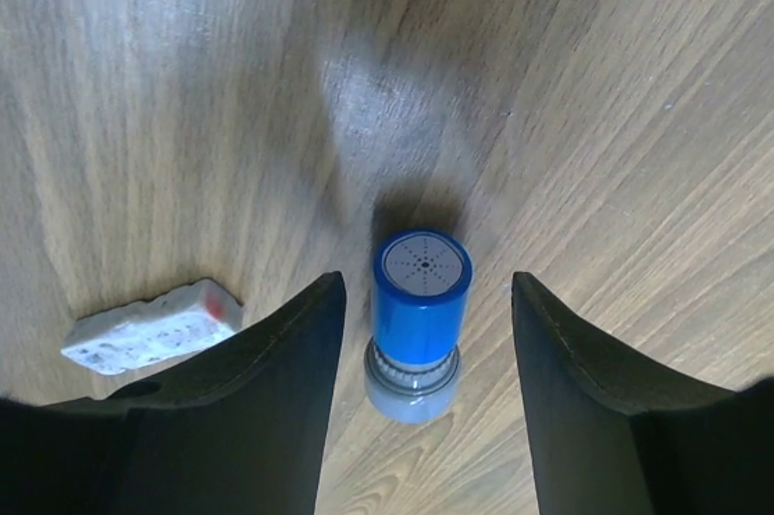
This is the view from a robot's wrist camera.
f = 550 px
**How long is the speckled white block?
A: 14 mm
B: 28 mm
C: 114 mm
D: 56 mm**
D

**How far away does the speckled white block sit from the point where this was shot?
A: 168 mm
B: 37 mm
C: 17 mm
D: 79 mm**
A

